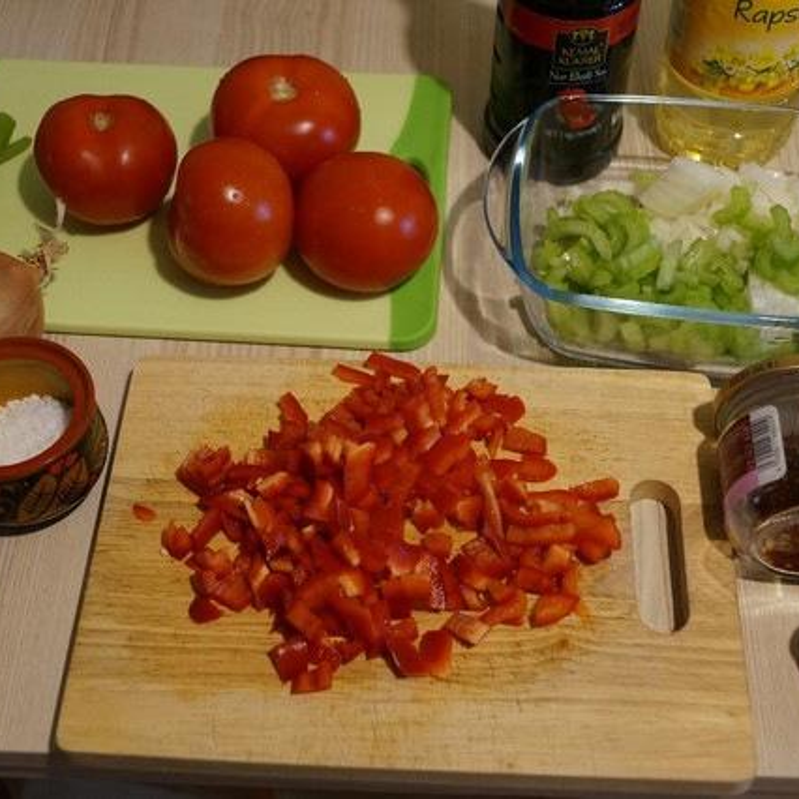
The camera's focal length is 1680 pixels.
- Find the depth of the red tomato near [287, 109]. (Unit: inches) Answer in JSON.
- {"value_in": 35}
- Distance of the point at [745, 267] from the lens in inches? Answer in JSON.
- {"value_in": 34}
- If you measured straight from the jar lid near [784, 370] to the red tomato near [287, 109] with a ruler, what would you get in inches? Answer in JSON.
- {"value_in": 12}
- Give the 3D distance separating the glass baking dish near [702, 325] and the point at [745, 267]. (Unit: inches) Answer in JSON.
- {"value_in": 2}
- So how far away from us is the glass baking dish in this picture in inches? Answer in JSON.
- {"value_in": 33}
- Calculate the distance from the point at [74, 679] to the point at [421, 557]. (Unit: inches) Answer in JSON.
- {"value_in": 7}
